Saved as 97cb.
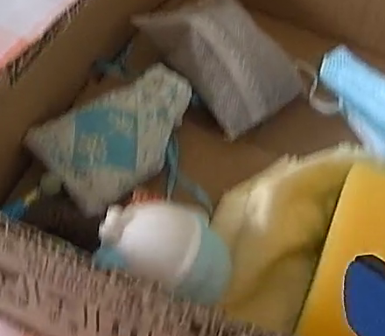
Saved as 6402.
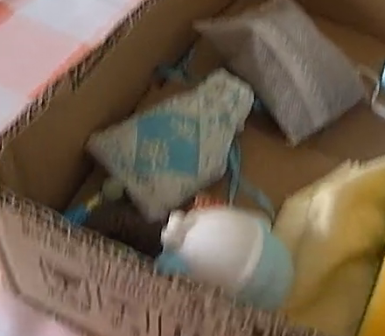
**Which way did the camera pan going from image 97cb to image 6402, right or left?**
Left

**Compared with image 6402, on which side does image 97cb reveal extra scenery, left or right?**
Right

